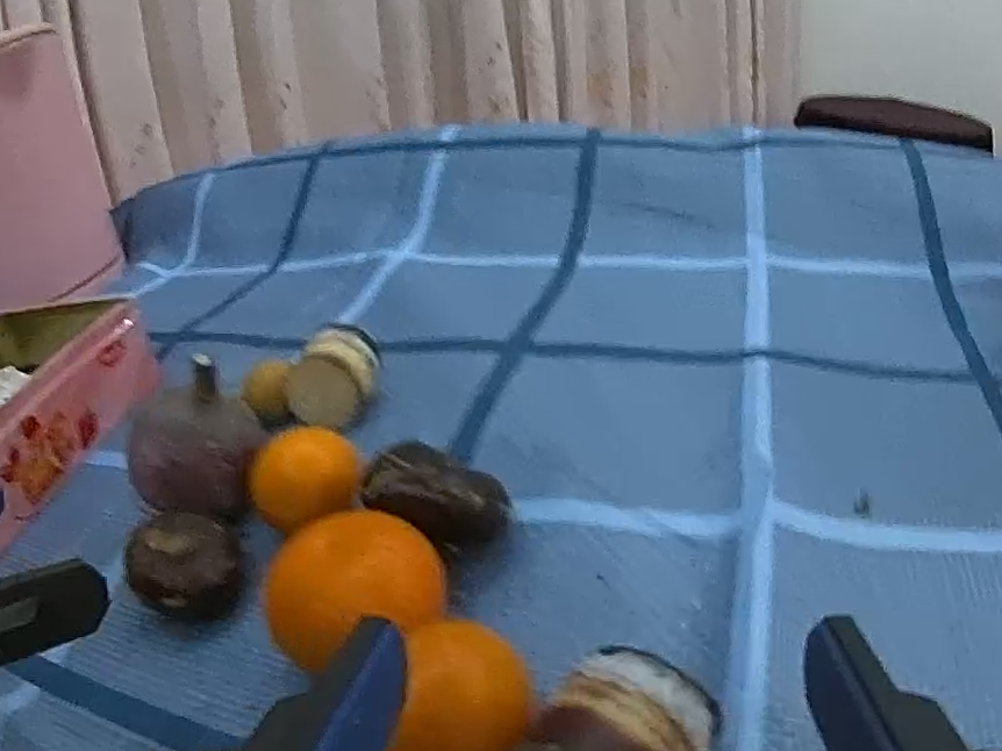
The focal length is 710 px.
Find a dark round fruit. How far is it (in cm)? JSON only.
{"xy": [185, 563], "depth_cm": 18.1}
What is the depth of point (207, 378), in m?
0.206
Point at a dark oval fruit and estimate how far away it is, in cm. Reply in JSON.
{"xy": [439, 503], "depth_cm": 19.3}
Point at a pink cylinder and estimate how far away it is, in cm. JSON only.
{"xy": [23, 176], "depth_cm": 36.4}
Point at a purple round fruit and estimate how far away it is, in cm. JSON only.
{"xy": [194, 445], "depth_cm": 20.3}
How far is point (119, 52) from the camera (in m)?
0.815
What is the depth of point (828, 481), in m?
0.229
